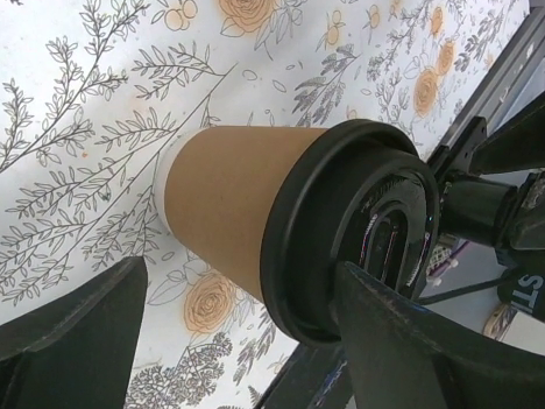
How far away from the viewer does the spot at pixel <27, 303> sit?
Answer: 18 cm
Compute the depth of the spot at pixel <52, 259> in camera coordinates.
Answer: 19 cm
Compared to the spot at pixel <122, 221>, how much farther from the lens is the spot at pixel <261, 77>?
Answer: 4 cm
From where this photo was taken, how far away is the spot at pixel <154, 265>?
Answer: 23 cm
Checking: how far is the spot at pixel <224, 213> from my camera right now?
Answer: 17 cm
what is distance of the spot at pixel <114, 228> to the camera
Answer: 21 cm
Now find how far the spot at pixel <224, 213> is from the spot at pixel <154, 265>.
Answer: 7 cm
